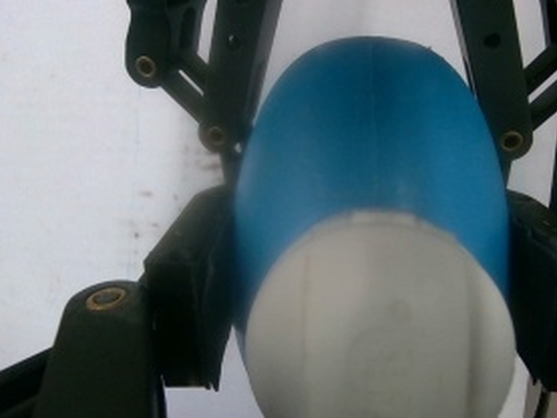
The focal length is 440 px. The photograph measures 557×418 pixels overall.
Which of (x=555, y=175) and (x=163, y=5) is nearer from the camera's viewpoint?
(x=163, y=5)

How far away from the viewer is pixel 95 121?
1.125 feet

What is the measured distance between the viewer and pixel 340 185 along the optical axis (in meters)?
0.073

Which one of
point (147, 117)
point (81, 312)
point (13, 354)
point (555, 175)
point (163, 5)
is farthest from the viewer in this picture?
point (555, 175)

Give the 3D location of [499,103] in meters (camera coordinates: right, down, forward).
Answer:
(0.049, -0.024, 0.093)

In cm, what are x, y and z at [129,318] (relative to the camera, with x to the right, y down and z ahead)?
(-2.2, 1.6, 6.8)

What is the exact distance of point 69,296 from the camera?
0.352 metres

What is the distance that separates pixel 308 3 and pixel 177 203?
0.574 ft

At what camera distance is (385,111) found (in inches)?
2.96

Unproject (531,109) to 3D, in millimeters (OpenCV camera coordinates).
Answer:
(61, -24, 99)

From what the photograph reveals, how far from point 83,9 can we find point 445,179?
1.160ft

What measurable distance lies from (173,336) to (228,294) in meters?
0.015

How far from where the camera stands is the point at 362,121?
75mm

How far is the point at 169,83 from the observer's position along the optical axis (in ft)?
0.354

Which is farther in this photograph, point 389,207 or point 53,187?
point 53,187

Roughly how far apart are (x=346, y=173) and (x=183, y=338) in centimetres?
4.0

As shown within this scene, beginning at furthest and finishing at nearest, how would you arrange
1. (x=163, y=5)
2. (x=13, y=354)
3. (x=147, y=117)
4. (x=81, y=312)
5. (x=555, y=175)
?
(x=555, y=175) → (x=13, y=354) → (x=147, y=117) → (x=163, y=5) → (x=81, y=312)

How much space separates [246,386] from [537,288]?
0.947 feet

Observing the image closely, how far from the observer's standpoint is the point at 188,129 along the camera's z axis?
0.330m

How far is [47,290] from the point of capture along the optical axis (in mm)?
356

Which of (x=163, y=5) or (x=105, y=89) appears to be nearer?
(x=163, y=5)

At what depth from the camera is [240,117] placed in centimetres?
10.9

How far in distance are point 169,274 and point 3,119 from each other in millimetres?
354
